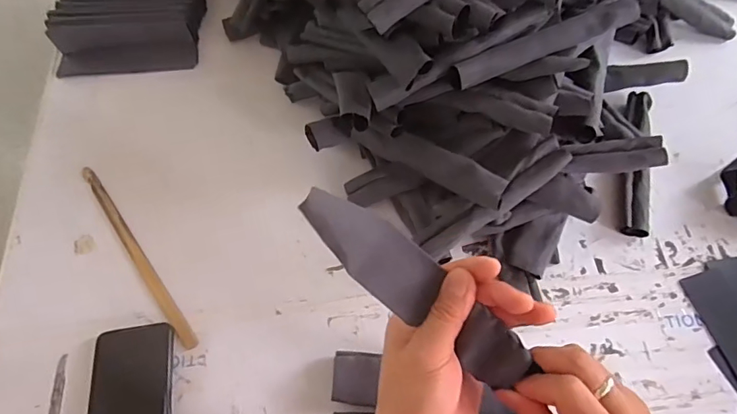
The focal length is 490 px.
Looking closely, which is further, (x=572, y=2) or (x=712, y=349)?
(x=572, y=2)

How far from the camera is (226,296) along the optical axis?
21.18 inches

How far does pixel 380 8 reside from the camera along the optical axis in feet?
1.459

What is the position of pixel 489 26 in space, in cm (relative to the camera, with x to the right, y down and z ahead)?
(11.1, -16.6, 44.9)

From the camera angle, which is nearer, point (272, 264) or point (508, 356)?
point (508, 356)

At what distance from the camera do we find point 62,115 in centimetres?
63.8

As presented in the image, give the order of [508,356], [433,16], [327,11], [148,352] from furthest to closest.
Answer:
[327,11] → [148,352] → [433,16] → [508,356]

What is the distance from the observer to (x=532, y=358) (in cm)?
31.0

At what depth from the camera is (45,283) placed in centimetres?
54.5

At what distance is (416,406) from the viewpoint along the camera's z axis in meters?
0.291

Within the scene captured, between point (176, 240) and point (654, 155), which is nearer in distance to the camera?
point (654, 155)

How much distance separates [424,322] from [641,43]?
0.564 meters

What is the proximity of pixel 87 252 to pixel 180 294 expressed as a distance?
4.98 inches

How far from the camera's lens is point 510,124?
501 mm

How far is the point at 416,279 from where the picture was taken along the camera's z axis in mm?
314

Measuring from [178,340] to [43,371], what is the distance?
0.458 ft

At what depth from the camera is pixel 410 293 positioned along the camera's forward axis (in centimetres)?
31.3

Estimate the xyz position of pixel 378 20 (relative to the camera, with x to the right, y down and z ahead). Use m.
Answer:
(0.009, -0.171, 0.446)

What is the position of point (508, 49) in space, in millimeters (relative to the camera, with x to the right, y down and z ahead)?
(132, -148, 460)

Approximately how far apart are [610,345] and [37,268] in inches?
24.75

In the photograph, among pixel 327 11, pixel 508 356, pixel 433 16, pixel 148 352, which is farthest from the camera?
pixel 327 11

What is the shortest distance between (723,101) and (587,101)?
256 millimetres

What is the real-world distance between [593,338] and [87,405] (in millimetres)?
515
